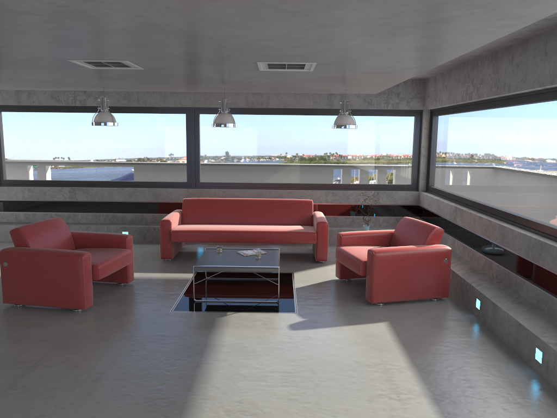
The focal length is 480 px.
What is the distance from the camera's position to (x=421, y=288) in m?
5.72

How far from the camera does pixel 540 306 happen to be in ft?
15.6

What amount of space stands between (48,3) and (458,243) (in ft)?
19.8

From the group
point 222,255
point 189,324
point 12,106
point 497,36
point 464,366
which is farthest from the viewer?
point 12,106

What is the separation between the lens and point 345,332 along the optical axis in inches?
192

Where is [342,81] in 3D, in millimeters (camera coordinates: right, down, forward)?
(807, -1604, 6093)

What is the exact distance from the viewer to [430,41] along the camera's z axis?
3.49 metres

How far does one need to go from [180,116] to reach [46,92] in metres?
2.42

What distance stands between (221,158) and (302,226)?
2255 mm

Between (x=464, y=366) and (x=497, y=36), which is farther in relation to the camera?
(x=464, y=366)

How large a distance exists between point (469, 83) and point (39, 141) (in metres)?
7.48

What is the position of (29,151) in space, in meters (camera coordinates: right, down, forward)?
(-4.66, -1.08, 9.03)

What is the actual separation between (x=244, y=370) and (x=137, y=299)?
2241mm

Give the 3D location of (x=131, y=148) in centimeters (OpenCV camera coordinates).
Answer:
(-275, -112, 902)

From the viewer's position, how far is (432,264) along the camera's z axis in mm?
5709

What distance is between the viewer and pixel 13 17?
9.57ft

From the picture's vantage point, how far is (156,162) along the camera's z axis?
9049 mm

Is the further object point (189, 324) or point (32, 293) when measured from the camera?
point (32, 293)

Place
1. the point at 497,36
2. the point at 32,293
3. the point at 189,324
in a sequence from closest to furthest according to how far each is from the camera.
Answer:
1. the point at 497,36
2. the point at 189,324
3. the point at 32,293

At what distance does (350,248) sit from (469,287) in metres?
1.51

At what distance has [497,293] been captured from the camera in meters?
5.21

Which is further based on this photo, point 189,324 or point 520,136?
point 520,136

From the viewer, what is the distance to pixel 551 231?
483cm
